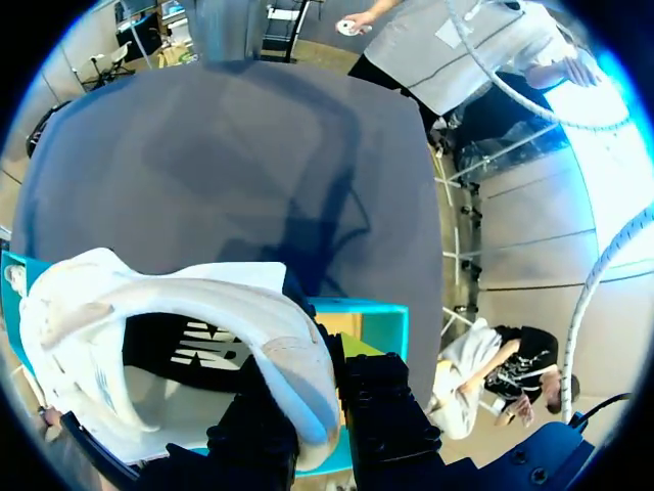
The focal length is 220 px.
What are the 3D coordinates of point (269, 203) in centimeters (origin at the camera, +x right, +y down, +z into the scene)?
(-10.5, -9.0, 39.3)

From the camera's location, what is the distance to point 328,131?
1.489 ft

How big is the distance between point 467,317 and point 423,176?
1518 millimetres

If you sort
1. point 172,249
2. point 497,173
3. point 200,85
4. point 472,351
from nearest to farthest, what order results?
point 172,249 → point 200,85 → point 472,351 → point 497,173

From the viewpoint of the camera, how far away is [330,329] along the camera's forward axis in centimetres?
38.9

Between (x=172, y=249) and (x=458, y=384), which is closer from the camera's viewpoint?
(x=172, y=249)

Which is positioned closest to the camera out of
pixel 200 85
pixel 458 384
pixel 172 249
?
pixel 172 249

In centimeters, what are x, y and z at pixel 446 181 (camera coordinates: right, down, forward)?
(105.1, -60.2, 160.1)

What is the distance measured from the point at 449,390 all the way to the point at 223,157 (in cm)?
119.6

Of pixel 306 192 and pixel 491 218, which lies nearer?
pixel 306 192

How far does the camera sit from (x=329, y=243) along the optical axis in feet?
1.360

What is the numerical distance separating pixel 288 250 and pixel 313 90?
435 millimetres

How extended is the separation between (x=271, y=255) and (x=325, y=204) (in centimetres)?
14.7

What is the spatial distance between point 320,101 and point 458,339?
124.0cm

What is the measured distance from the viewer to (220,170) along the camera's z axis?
14.68 inches

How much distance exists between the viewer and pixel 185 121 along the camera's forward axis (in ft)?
1.178

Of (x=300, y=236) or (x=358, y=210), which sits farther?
(x=358, y=210)

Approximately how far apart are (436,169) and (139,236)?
1991 millimetres

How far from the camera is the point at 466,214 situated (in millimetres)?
1627

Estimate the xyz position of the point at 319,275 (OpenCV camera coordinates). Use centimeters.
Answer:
(-1.0, 4.6, 40.0)

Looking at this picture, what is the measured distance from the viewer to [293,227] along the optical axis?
399 millimetres

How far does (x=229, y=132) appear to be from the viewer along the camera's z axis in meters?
0.387

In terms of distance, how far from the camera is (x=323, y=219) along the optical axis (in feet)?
1.373
